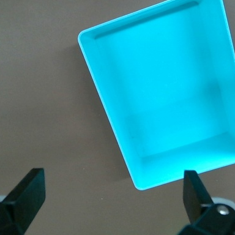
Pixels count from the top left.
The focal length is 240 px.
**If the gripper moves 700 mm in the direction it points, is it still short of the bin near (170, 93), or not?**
No.

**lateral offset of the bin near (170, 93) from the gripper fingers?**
Right by 3.8 in.

